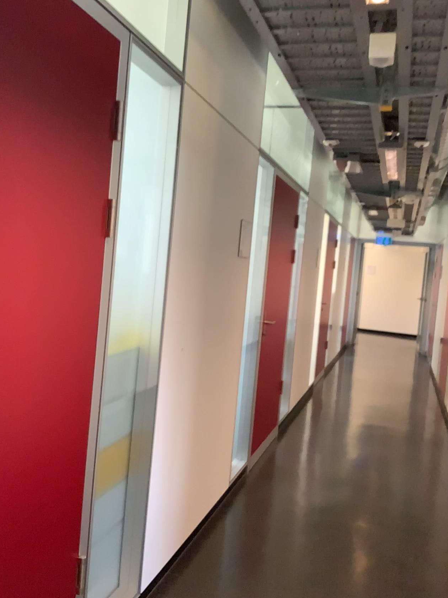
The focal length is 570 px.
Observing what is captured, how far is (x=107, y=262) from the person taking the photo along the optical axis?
71.5 inches

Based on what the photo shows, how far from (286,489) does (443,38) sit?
279cm

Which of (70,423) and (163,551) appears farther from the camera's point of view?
(163,551)

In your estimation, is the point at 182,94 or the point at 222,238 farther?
the point at 222,238

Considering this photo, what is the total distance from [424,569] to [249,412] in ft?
4.87

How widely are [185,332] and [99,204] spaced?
960 millimetres

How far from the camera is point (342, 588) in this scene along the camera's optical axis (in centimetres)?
268

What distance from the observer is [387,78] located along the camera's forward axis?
2.42m

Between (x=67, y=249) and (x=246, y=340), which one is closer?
(x=67, y=249)

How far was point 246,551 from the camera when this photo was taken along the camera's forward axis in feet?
9.64

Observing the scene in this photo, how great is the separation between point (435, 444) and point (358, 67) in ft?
12.1

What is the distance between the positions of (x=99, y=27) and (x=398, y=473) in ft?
12.1

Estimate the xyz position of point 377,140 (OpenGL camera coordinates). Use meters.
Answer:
(1.00, 1.04, -3.72)

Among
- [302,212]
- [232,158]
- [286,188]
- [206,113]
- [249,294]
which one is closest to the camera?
[206,113]

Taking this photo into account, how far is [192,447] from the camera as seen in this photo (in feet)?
9.40

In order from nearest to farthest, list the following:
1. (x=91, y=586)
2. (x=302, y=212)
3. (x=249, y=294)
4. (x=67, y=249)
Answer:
1. (x=67, y=249)
2. (x=91, y=586)
3. (x=249, y=294)
4. (x=302, y=212)

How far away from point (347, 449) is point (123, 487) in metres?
2.75

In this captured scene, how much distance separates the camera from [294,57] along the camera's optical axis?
7.79 feet

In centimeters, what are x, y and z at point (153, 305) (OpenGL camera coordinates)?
(-28, -3, -228)

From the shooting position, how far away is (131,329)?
2.23 meters

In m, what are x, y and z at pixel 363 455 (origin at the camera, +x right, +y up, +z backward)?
(1.11, -1.24, -4.57)

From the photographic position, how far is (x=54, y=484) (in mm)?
1673

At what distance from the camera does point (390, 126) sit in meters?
3.27
